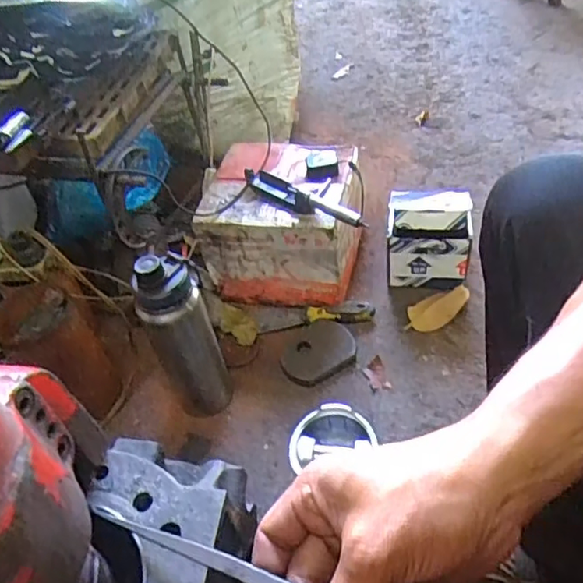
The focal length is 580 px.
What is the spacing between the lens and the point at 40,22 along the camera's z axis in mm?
723

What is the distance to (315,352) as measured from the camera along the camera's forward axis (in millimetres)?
863

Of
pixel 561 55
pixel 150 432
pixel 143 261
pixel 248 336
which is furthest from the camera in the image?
pixel 561 55

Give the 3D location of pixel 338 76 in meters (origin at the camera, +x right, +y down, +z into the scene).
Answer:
(0.119, -0.541, 1.457)

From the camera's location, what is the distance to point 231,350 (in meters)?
0.887

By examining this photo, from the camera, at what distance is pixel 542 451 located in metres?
0.270

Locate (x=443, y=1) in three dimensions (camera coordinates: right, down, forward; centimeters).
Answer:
(43.9, -83.7, 166.1)

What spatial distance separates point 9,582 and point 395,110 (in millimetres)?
1259

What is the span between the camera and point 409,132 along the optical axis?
1235 millimetres

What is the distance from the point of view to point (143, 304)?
66.9 cm

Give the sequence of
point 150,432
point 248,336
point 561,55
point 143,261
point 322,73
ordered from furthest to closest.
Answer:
1. point 322,73
2. point 561,55
3. point 248,336
4. point 150,432
5. point 143,261

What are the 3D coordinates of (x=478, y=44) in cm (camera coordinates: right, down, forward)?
(47.0, -62.3, 145.4)

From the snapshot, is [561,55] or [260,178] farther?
[561,55]

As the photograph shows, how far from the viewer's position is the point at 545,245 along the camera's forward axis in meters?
0.406

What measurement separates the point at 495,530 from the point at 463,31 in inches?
59.79

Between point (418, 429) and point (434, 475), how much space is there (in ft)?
1.746

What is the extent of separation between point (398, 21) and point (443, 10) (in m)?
0.132

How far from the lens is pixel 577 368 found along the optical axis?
11.21 inches

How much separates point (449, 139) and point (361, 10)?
703 mm

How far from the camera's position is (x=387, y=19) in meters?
1.627

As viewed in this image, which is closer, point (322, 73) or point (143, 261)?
point (143, 261)

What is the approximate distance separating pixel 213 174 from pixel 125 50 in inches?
9.30

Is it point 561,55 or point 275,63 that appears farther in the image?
point 561,55
